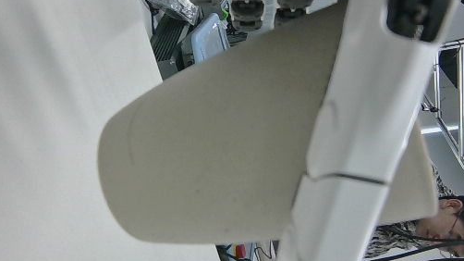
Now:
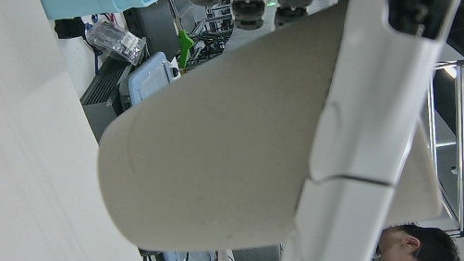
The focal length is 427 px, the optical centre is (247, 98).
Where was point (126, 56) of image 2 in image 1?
[183, 15]
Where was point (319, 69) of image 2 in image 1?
moved
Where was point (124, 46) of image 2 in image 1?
[181, 5]
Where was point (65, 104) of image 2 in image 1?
[141, 54]
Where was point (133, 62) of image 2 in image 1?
[191, 21]
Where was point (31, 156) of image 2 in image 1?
[118, 104]
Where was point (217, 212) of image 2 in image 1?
moved
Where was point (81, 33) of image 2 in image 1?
out of view
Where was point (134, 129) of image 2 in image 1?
moved
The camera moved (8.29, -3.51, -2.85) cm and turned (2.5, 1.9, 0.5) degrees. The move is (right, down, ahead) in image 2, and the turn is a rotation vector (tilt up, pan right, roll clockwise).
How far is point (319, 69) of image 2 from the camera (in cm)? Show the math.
Match in image 1: it moved, so can't triangulate
Depth by eye ~ 11.2 cm
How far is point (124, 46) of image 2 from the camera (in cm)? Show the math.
Match in image 1: (181, 5)
Lens distortion: small
Corrected for the turn = (181, 5) rotated by (-2.5, -1.9, -0.5) degrees = (166, 25)
Parallax in x = 166 - 124 = 42 px
Pixels from centre = 166 - 247 = -81 px
Depth = (focal length * move right - pixels from centre * move ahead) / parallax = (427 * 8.29 - (-81) * (-2.85)) / 42 = (3539.83 - 230.85) / 42 = 3308.98 / 42 = 78.8 cm
